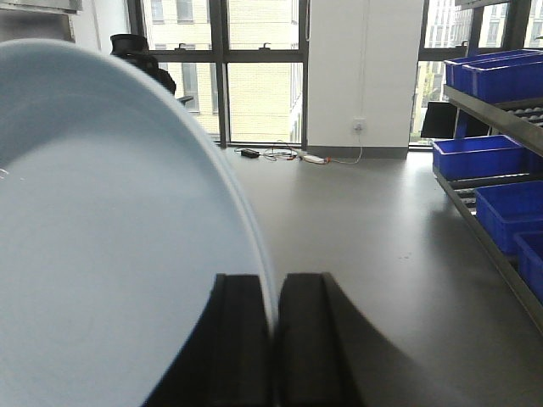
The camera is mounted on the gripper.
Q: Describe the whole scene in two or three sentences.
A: A large, pale, glossy round-edged object fills the left side of the view, with dark gripper fingers at the bottom. Behind it is a room with a smooth grey floor, a white wall section and tall dark-framed windows. Blue bins sit on metal racking along the right side.
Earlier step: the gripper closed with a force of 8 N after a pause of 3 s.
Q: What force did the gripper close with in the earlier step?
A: The gripper closed with a force of 8 N.
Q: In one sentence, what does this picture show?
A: It shows a gripper's view of a pale, smooth, curved object close to the camera, in a bright room with large windows and blue bins on racks.
Q: Please estimate how far the grey floor at <381, 238> lies from the pale blue plate at <110, 212>.
A: 231.3 centimeters
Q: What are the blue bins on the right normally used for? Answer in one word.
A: Storage
